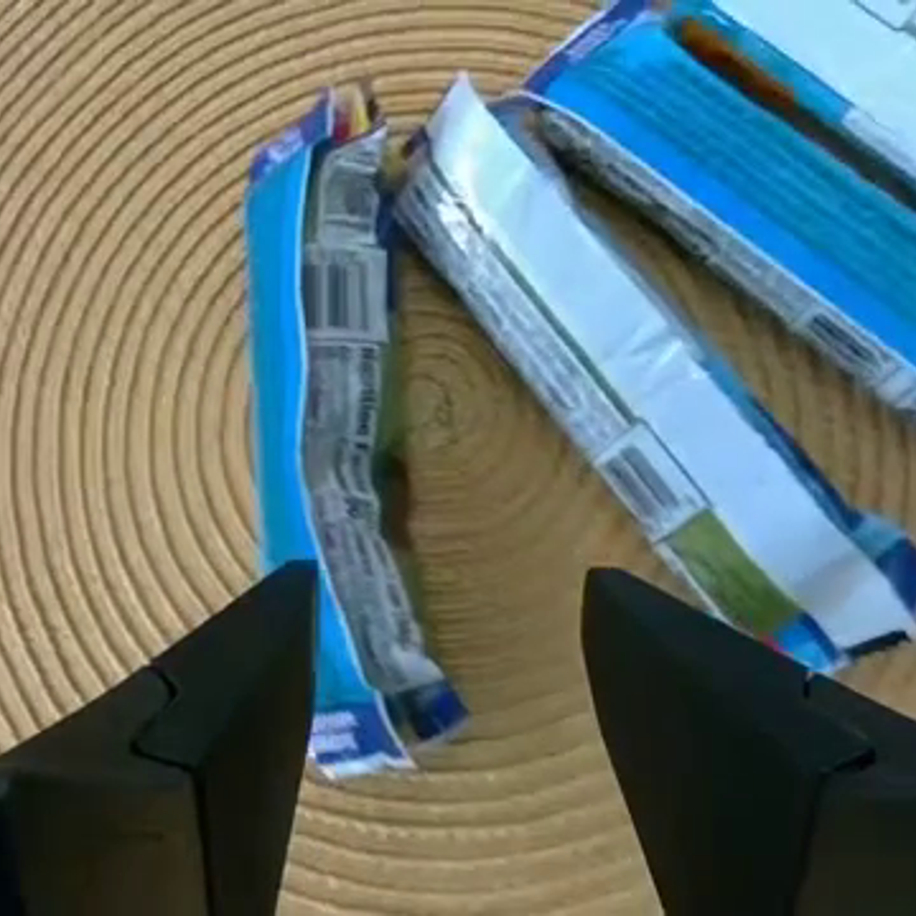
the narrow blue-and-white granola bar seen at (334, 484) left/right of gripper	left
remaining gripper advance to the narrow blue-and-white granola bar seen at (334, 484) (mm)	51
